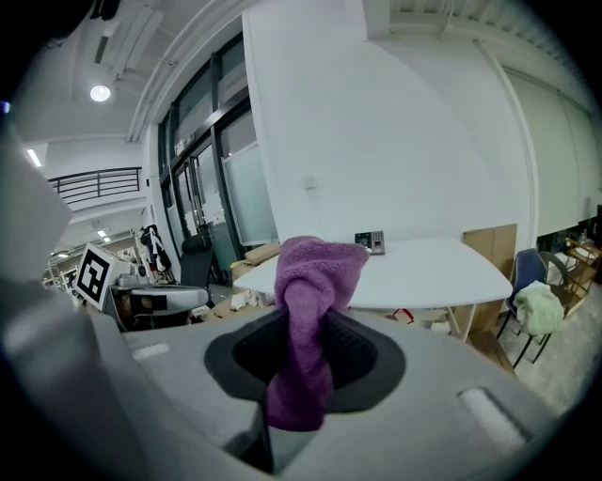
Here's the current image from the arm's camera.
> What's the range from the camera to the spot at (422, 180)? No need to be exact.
Approx. 75 cm
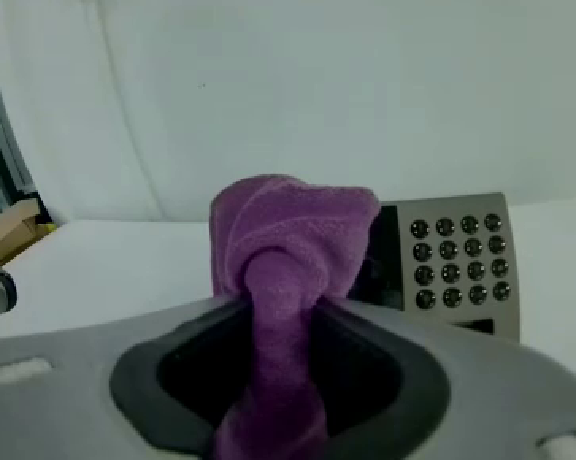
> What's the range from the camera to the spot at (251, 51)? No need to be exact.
Approx. 28 cm
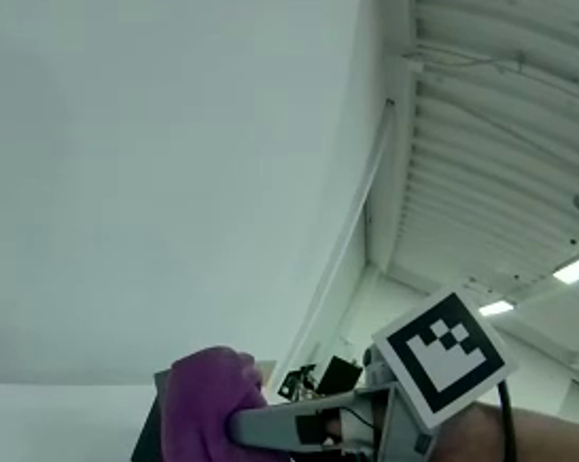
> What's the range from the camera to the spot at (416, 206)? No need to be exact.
Approx. 397 cm
